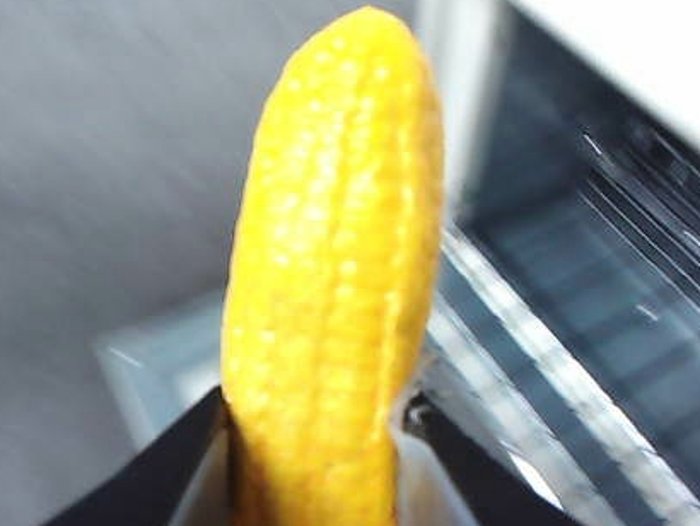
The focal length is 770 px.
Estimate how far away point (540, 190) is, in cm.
40.9
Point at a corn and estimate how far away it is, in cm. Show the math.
Location: (338, 222)
Endpoints: (223, 335), (419, 346)
Size in pixels = √((419 − 223)² + (346 − 335)²) = 196 px
Real size ≈ 3.1 cm
Depth = focal length × real size / size in pixels = 770 × 3.1 / 196 = 12.2 cm
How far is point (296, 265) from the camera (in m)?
0.115
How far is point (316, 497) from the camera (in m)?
0.115
